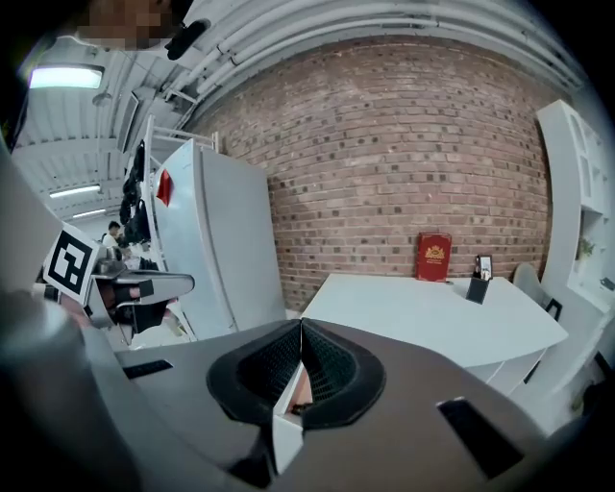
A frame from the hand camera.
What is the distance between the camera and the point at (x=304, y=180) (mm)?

874

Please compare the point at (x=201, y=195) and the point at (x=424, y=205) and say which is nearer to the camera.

point at (x=201, y=195)

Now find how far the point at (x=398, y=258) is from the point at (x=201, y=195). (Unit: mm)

1046

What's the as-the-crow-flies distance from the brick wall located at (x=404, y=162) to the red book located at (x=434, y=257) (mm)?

542

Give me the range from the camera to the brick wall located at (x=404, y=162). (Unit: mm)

624

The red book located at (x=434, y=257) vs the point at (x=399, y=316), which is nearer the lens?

point at (x=399, y=316)

